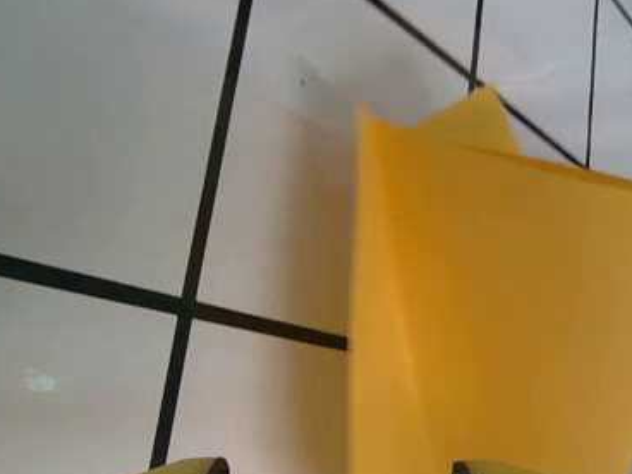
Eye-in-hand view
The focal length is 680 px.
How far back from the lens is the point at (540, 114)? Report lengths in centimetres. About 27.5 cm
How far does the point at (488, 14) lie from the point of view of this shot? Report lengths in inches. About 9.8 in
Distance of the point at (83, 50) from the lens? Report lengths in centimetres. About 13.4 cm
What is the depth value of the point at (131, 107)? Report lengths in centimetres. About 14.1 cm
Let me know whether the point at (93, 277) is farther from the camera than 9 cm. Yes
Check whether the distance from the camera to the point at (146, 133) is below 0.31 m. Yes
